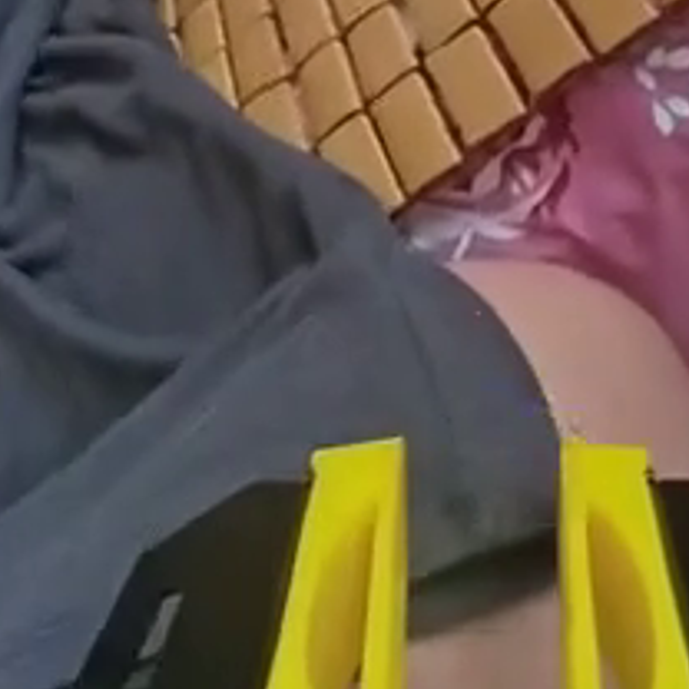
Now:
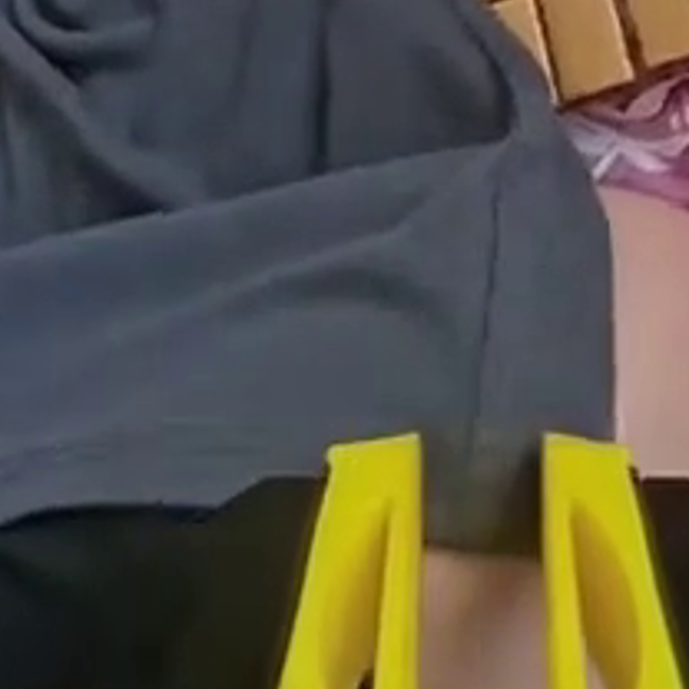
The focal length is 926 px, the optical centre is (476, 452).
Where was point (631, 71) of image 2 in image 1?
[458, 154]
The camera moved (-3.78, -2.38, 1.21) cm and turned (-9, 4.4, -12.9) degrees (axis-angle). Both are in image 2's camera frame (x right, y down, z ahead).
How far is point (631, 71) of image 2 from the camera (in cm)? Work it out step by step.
Same point in image 1: (458, 154)
Lens distortion: too large to triangulate
Depth ≈ 20.9 cm
